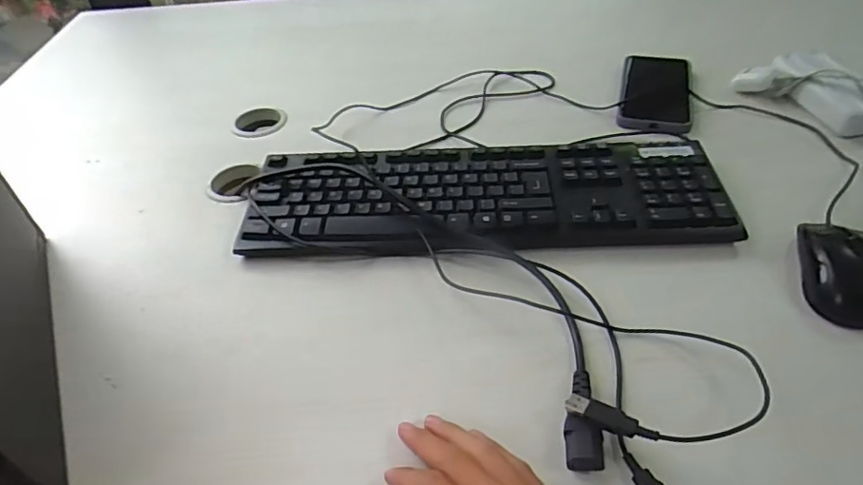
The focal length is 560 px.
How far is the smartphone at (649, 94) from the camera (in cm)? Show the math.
Opposite edges: (654, 56), (654, 131)
Physical size across the line of sight ~ 8.9 cm
Apparent size = 131 - 56 = 75 px
Depth = focal length * physical size / apparent size = 560 * 8.9 / 75 = 66.5 cm
